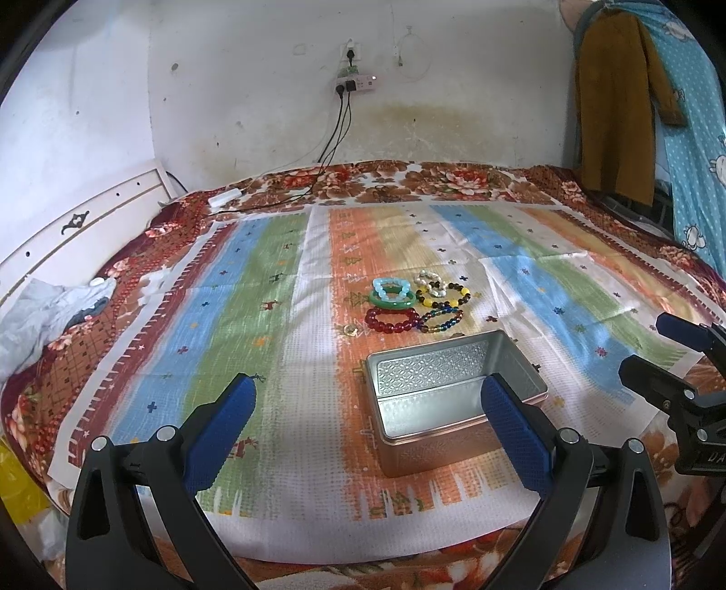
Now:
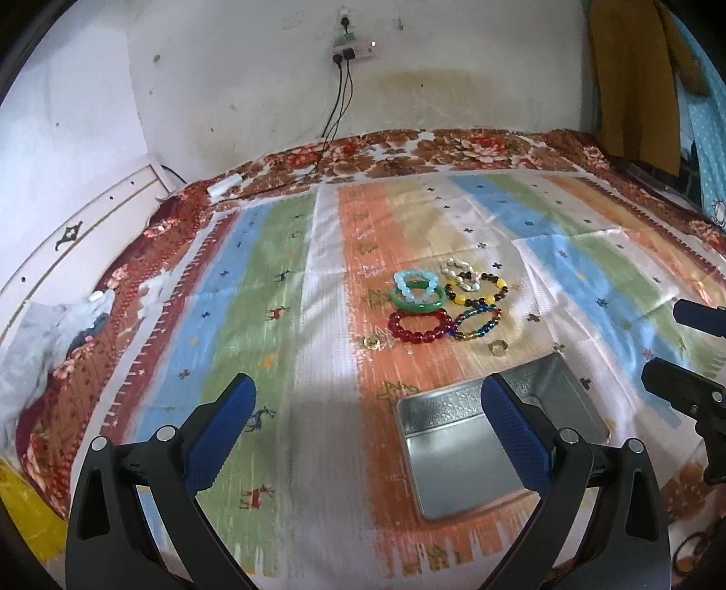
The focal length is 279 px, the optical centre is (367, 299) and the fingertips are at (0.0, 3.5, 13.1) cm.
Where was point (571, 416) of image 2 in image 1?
[521, 390]
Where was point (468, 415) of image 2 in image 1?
[430, 385]
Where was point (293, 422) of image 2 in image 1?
[280, 388]
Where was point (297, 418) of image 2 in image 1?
[284, 385]
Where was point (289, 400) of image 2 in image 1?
[277, 371]
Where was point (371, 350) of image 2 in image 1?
[349, 336]
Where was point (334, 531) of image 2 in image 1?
[309, 476]
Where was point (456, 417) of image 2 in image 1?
[419, 387]
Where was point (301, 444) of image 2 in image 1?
[286, 405]
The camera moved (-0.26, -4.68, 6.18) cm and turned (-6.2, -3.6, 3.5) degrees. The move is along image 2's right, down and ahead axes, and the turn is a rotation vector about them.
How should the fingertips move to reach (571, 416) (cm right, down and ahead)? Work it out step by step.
Match in image 1: (521, 390)
Lens distortion: too large to triangulate
Depth by eye ≈ 16.1 cm
Right of the camera ≈ 16.0 cm
Down from the camera ≈ 9.2 cm
From the fingertips = (right, down, depth) − fingertips = (16.0, 9.2, 16.1) − (0.0, 3.5, 13.1) = (16.0, 5.7, 3.0) cm
Is that point where the fingertips would close? no
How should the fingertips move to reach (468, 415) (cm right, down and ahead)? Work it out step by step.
Match in image 1: (430, 385)
Lens distortion: too large to triangulate
Depth by eye ≈ 21.7 cm
Right of the camera ≈ 8.7 cm
Down from the camera ≈ 10.0 cm
From the fingertips = (right, down, depth) − fingertips = (8.7, 10.0, 21.7) − (0.0, 3.5, 13.1) = (8.7, 6.5, 8.6) cm
Is that point where the fingertips would close? no
